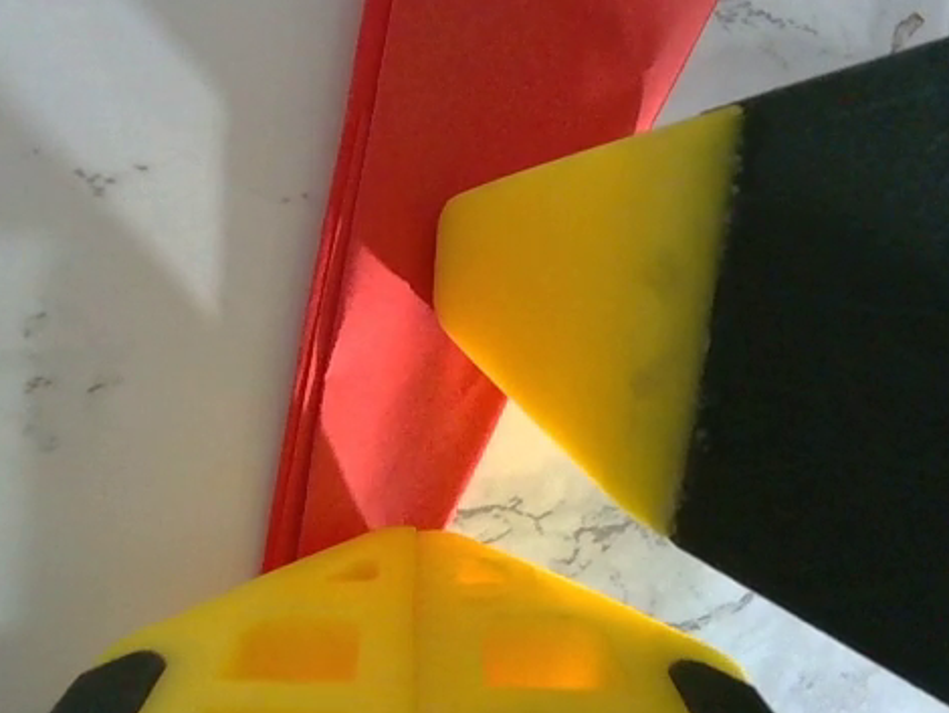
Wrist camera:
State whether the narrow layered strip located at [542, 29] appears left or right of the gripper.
From what I can see, right.
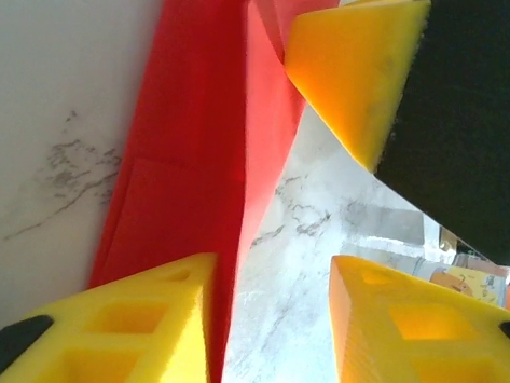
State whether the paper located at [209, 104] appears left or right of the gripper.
From what I can see, left.
